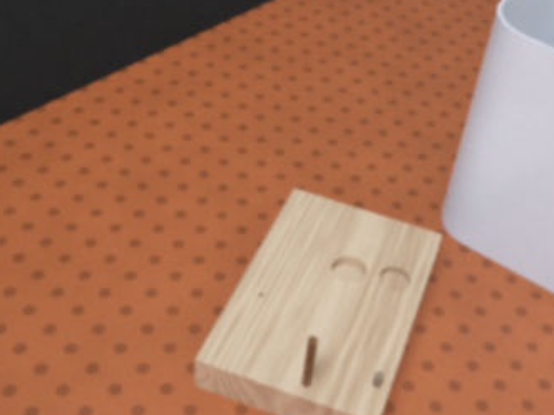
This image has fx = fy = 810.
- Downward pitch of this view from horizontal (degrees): 44
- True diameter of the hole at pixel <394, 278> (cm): 2
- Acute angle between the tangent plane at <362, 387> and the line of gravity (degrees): 90
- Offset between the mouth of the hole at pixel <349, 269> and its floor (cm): 1
